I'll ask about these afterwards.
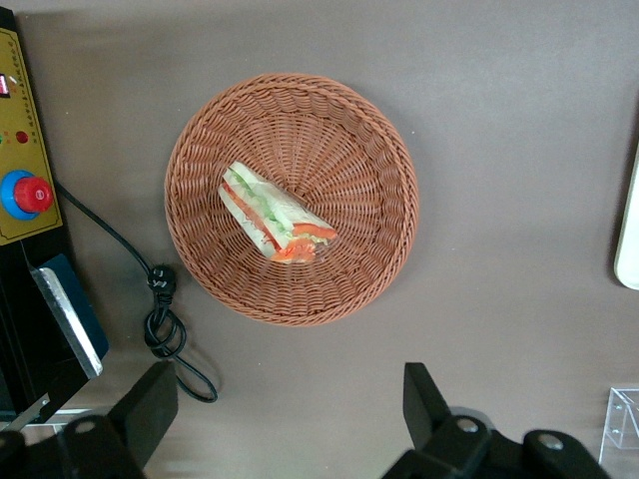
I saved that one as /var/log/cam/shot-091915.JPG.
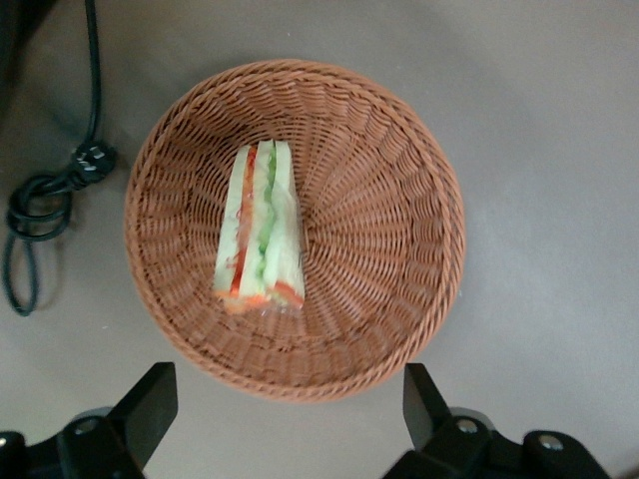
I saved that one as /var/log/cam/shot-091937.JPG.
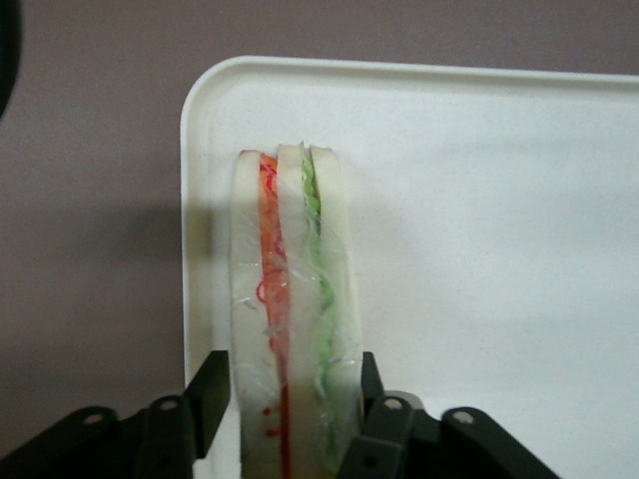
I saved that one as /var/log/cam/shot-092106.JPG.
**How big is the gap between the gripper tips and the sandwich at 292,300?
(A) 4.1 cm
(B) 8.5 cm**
A

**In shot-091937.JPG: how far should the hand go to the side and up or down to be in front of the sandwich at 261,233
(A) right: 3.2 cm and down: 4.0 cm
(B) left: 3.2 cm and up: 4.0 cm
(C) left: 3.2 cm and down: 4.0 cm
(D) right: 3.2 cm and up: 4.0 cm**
B

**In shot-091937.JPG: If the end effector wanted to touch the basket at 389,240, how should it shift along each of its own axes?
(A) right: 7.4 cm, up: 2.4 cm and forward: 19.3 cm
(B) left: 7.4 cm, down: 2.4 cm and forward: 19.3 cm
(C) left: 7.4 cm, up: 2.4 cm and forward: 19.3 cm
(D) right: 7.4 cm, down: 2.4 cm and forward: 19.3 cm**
A

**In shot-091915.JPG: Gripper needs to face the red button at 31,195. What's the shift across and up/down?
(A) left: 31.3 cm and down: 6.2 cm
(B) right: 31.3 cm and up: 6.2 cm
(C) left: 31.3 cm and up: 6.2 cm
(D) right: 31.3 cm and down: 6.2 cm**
C

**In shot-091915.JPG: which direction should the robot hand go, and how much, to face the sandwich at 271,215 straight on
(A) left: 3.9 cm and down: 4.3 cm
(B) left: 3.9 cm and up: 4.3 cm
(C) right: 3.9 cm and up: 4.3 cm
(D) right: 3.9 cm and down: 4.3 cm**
B

